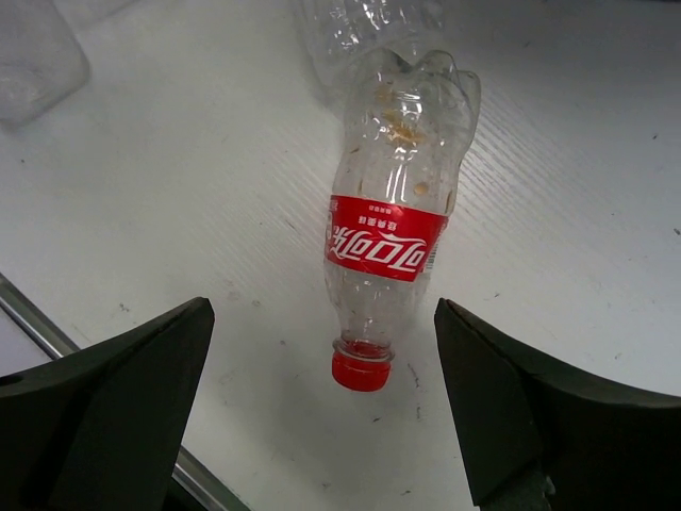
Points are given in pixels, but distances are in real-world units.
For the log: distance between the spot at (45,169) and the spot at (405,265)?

Roughly 23.0 centimetres.

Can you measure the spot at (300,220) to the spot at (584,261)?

Roughly 15.8 centimetres.

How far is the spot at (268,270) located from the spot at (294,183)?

Roughly 5.3 centimetres.

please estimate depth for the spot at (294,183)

Roughly 23.6 centimetres.

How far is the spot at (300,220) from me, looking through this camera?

Roughly 23.9 centimetres.

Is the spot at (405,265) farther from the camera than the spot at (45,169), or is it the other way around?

The spot at (45,169).

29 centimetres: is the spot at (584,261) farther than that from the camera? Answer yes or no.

No.

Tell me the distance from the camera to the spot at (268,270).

Roughly 24.5 centimetres.

